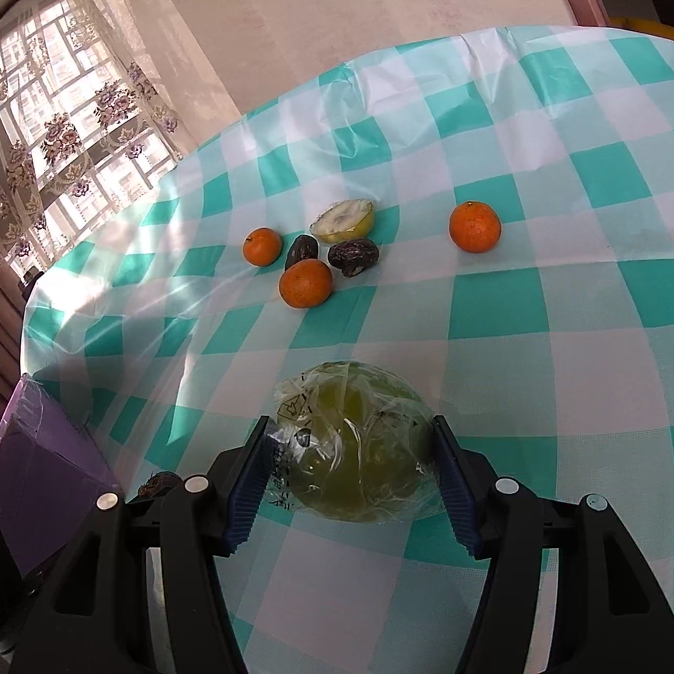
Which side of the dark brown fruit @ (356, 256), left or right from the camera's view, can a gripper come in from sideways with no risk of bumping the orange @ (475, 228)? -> left
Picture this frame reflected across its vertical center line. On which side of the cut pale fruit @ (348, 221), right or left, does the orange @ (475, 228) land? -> left
